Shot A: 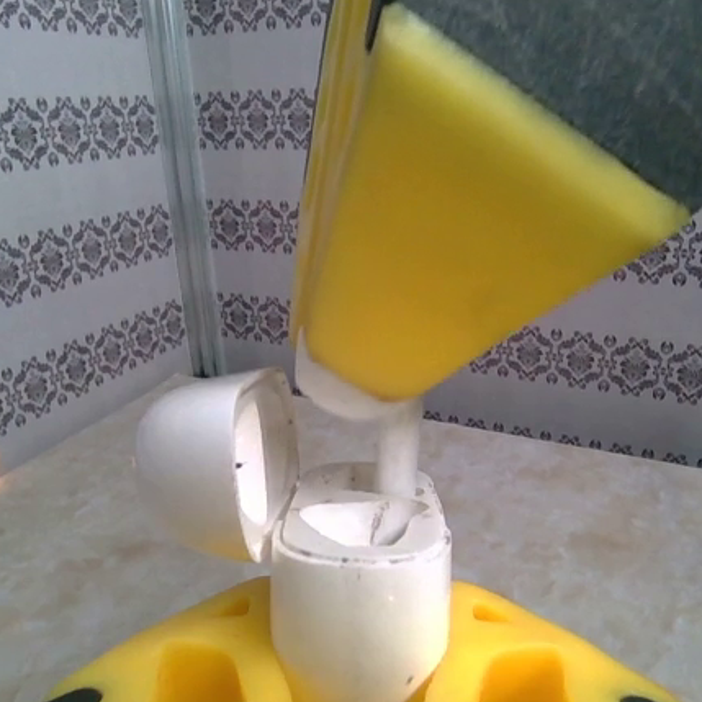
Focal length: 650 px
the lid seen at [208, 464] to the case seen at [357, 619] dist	23 mm.
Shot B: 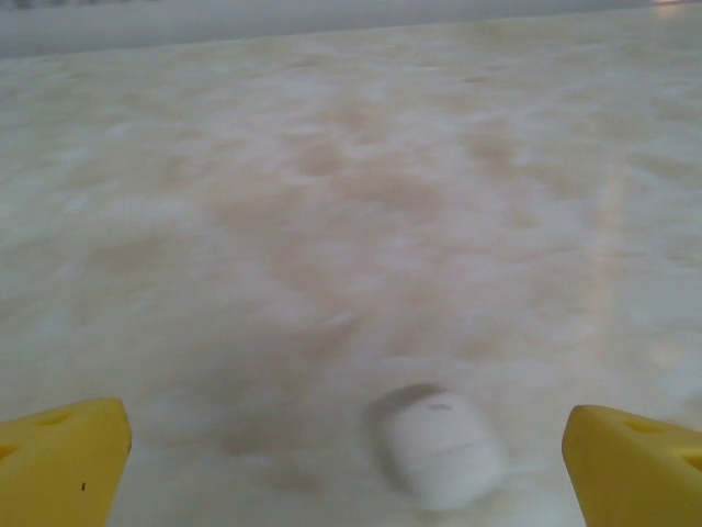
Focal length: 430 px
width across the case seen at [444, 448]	49 mm.
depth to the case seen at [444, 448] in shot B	187 mm.
